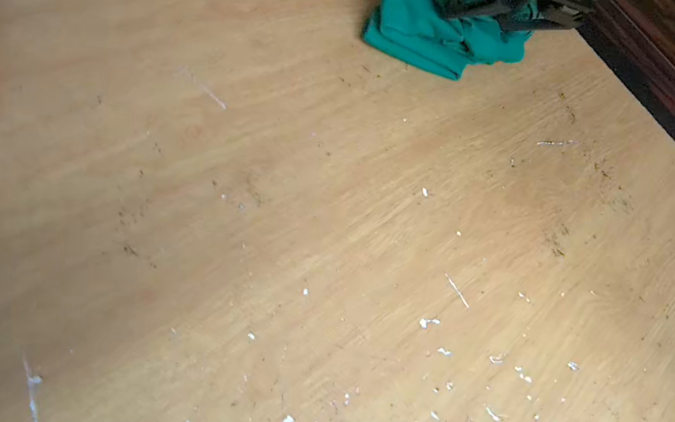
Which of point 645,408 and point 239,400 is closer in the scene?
point 239,400

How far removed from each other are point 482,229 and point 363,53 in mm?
206

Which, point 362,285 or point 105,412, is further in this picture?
point 362,285

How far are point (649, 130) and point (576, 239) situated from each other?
0.758ft

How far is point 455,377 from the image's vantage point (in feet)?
1.203

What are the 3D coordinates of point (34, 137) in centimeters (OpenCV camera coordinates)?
(-20.5, -4.8, 37.1)

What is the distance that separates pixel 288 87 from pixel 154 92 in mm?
110

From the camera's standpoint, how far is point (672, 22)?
1.854ft

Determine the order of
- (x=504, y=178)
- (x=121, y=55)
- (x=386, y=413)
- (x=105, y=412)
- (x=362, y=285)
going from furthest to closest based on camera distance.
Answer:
1. (x=504, y=178)
2. (x=121, y=55)
3. (x=362, y=285)
4. (x=386, y=413)
5. (x=105, y=412)

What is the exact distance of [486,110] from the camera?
516 mm

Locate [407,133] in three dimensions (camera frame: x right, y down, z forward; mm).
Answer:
(70, -69, 469)

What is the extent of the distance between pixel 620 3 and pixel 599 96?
0.416 ft

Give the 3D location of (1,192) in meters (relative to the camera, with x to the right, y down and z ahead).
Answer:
(-0.211, -0.012, 0.348)

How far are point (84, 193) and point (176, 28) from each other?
0.168 m

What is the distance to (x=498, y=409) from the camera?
0.363 m

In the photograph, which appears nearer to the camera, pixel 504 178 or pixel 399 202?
pixel 399 202

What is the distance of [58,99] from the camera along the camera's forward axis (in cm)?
38.9

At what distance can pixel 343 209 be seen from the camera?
40.9cm

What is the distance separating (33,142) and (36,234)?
0.219ft

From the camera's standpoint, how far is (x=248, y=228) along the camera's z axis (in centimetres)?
38.0

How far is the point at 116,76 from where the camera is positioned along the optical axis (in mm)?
412

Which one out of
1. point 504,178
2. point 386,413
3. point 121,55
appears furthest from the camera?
point 504,178

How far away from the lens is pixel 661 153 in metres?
0.574
